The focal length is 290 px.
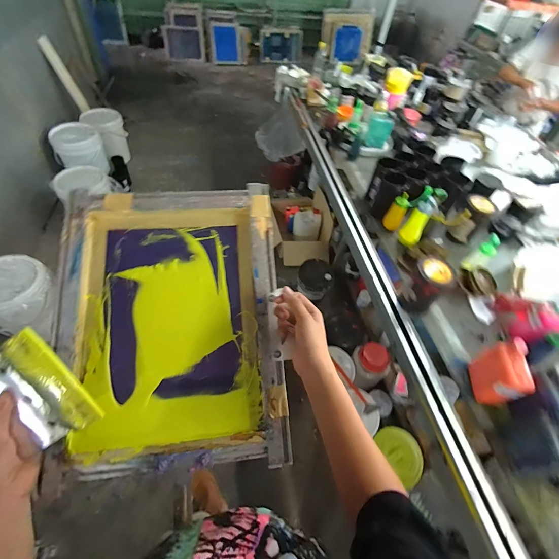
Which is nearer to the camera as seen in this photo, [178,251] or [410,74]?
[178,251]

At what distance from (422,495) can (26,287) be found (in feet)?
6.655

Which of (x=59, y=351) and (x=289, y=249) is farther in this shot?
(x=289, y=249)

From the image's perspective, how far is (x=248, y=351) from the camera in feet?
1.736

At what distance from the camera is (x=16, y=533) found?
1.251 ft

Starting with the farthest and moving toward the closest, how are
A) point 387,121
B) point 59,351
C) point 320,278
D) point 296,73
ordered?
point 296,73, point 320,278, point 387,121, point 59,351

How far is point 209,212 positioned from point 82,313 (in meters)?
0.289

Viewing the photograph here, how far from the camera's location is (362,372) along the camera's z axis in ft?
4.790

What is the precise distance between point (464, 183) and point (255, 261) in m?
1.103

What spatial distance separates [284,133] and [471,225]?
5.049 ft

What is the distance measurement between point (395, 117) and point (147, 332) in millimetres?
1602

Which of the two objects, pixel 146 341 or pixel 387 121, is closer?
pixel 146 341

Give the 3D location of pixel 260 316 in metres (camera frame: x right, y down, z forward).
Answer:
(-0.034, 0.066, 0.527)

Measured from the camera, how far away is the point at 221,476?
1321mm

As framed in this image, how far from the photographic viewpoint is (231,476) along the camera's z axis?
4.306ft

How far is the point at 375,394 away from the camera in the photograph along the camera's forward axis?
1.540m

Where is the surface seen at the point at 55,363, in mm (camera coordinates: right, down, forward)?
(-316, 119, 415)

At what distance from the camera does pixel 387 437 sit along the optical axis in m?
1.289

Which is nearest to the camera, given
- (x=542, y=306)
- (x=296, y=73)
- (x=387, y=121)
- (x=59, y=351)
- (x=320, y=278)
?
(x=59, y=351)

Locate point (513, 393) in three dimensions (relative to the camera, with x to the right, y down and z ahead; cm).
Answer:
(57.1, 28.0, 72.0)

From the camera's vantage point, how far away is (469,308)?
0.984 meters

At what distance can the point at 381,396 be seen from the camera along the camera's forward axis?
4.957ft

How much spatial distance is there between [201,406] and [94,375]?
0.190m
